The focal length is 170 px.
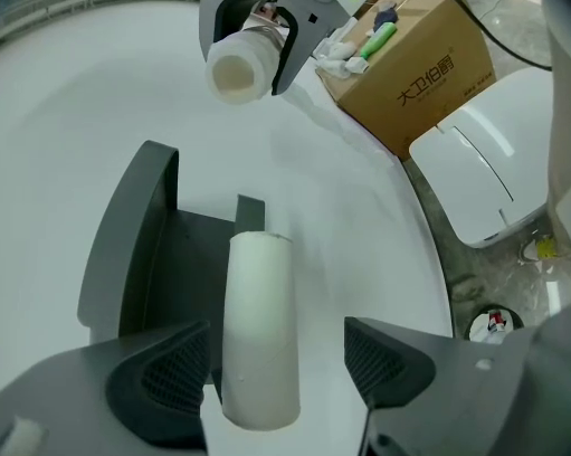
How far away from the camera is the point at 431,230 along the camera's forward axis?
2.490ft

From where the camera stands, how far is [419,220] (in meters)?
0.682

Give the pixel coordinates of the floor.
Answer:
(459,278)

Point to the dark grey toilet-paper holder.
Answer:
(136, 256)

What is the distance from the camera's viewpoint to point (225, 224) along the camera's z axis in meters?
0.185

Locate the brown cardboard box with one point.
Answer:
(426, 66)

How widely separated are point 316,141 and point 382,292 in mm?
368

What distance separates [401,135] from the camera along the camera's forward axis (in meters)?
0.826

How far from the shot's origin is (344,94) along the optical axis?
66.5cm

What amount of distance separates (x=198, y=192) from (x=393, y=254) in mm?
431

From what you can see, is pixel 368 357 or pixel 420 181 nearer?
pixel 368 357

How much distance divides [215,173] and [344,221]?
232mm

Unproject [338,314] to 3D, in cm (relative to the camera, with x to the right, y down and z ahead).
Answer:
(7.3, 11.9, 21.0)

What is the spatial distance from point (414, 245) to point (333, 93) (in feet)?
2.625

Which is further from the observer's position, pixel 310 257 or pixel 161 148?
pixel 310 257

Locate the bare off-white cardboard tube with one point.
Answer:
(259,323)

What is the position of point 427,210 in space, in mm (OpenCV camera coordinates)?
(810, -110, 802)

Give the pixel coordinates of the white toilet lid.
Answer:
(482, 167)

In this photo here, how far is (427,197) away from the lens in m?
0.818

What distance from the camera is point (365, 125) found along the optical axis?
2.623 feet

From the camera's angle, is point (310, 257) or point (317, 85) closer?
point (310, 257)

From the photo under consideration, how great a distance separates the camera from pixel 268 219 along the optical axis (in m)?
0.215
